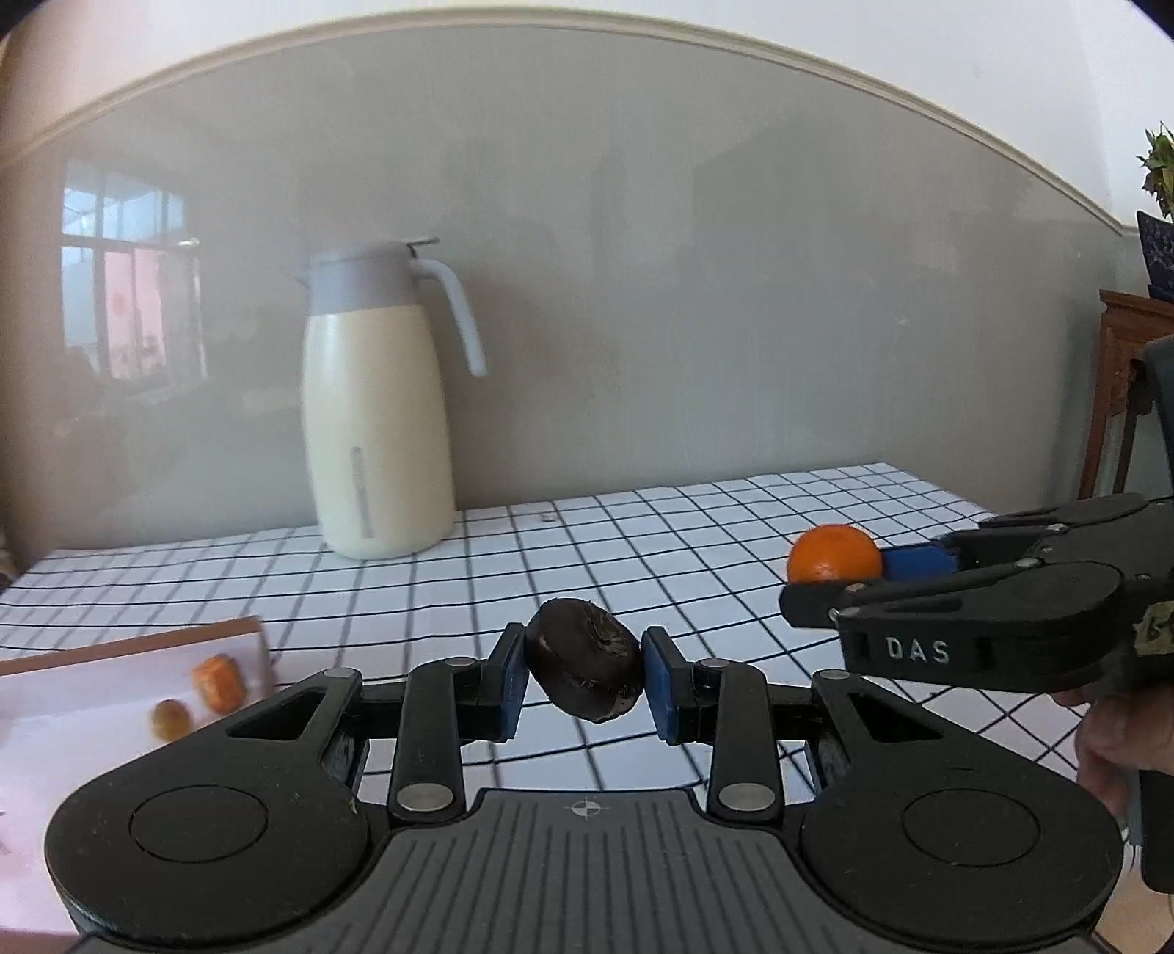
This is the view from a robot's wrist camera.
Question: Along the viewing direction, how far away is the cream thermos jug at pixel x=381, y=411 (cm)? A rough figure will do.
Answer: 42 cm.

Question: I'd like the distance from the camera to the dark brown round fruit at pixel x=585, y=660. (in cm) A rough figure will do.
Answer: 13 cm.

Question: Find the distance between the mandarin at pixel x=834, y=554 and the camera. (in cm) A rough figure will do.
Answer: 21 cm.

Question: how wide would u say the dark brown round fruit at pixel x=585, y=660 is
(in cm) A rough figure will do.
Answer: 3 cm.

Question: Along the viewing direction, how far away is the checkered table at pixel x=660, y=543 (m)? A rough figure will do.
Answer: 0.48 m.

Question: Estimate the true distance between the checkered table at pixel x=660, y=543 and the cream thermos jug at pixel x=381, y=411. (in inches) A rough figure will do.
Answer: 10 in.

